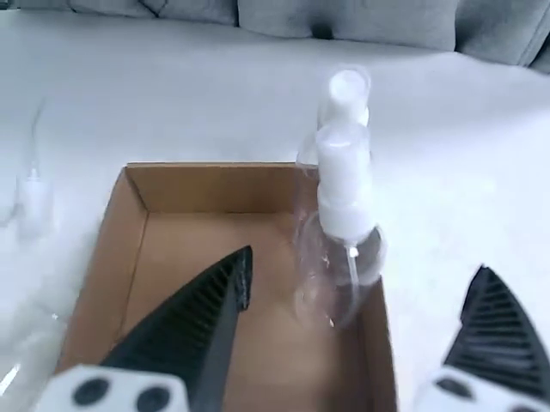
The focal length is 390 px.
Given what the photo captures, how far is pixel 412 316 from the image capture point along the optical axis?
24.6cm

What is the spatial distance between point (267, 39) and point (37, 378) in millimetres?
343

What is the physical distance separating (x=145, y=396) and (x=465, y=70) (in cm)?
40.1

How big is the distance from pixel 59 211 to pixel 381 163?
0.25 m

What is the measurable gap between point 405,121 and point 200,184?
0.631 feet

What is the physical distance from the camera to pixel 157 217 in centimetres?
28.3

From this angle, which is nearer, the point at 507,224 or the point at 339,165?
the point at 339,165

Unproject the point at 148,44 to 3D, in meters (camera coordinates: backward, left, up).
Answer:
(-0.394, 0.136, 0.164)

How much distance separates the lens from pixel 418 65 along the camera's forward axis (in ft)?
1.25

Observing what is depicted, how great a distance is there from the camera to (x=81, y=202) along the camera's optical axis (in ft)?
0.95

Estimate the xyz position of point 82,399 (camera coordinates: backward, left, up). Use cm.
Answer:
(-6.9, 3.6, -3.5)

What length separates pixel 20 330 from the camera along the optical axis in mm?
238

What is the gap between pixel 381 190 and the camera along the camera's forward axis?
0.30 m

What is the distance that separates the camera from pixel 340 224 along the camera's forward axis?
0.495ft

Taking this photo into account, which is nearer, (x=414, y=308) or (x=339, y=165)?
(x=339, y=165)

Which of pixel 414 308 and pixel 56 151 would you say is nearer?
pixel 414 308

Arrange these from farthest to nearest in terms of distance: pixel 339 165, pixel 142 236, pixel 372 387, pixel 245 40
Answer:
pixel 245 40 → pixel 142 236 → pixel 372 387 → pixel 339 165

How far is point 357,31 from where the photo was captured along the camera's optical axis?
0.36 metres

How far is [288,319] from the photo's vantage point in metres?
0.24

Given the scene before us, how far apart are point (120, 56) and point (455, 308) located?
37.1 centimetres

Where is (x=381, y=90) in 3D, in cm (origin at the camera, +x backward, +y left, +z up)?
(-36.4, -9.3, 10.8)

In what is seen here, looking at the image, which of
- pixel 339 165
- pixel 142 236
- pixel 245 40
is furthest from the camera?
pixel 245 40

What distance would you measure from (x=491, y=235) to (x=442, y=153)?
8.1cm
